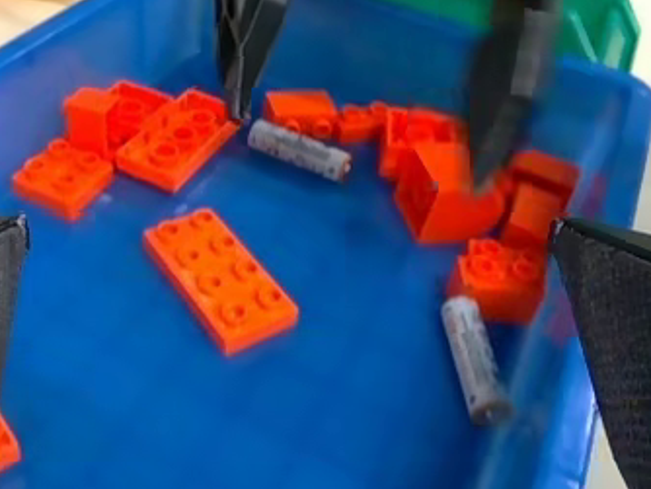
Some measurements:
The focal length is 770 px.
(1) distance camera the spot at x=219, y=123
Measure in centimetres.
Solution: ~34.8 cm.
(2) Any idea how far the spot at x=164, y=127 is from the spot at x=219, y=123 in centimetres?
Solution: ~2.5 cm.
(3) How far back from the lens is the spot at x=164, y=127 in centimetres?
Solution: ~34.1 cm.
(4) how far apart the spot at x=227, y=164 and the spot at x=521, y=412
Measure in centimetres.
Solution: ~16.6 cm.
(5) Would you say the spot at x=160, y=113 or the spot at x=521, y=412 is farther from the camera?
Solution: The spot at x=160, y=113.
